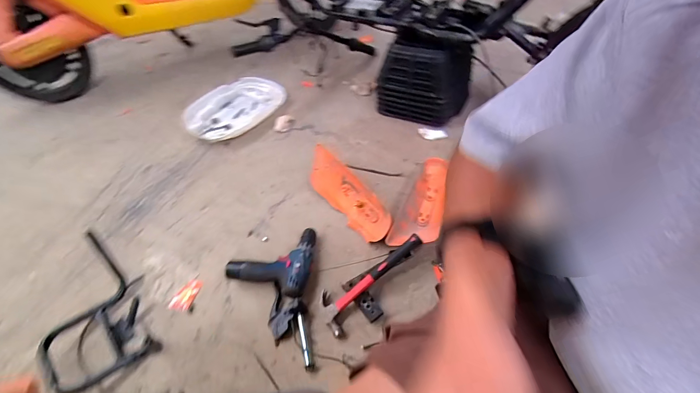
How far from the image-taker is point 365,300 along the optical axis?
2.353ft

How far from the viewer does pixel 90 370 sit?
66.8cm

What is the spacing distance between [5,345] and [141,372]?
1.070 feet

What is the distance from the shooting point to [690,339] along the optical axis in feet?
0.699

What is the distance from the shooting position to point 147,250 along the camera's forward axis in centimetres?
85.2

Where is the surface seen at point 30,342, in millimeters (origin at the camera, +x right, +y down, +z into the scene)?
(-695, 318, 718)

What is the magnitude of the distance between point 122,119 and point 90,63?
1.166ft

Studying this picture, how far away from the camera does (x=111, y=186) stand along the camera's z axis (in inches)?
39.53

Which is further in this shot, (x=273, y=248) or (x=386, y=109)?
(x=386, y=109)

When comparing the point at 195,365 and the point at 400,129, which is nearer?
the point at 195,365

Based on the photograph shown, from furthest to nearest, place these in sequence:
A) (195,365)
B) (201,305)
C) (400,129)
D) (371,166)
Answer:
(400,129) > (371,166) > (201,305) > (195,365)

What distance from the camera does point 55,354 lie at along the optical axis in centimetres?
68.0

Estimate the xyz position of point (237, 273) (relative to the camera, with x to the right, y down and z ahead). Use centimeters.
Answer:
(-25.3, 17.2, 74.0)

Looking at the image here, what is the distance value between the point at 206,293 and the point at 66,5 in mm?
1116

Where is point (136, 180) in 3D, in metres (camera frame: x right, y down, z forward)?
(-0.662, -0.049, 1.024)

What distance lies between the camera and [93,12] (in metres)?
1.166

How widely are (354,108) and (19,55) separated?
1.170m

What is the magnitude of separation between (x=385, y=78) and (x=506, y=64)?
19.68 inches

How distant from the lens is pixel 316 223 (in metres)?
0.876

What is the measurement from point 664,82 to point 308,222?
0.768 meters

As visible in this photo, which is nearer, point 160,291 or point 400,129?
point 160,291

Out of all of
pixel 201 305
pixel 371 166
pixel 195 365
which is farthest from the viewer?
pixel 371 166

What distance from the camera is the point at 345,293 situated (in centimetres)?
74.0
